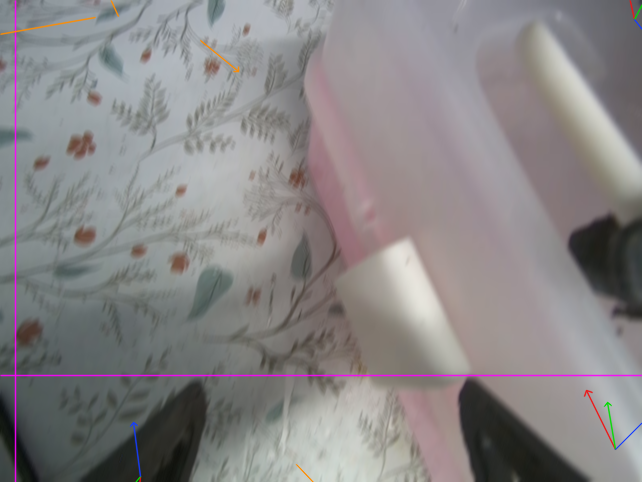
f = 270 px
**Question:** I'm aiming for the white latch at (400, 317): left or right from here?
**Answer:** Right

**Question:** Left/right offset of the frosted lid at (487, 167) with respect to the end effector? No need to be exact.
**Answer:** 0.04 meters right

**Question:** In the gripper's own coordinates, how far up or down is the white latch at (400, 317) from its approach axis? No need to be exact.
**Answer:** 0.02 meters up

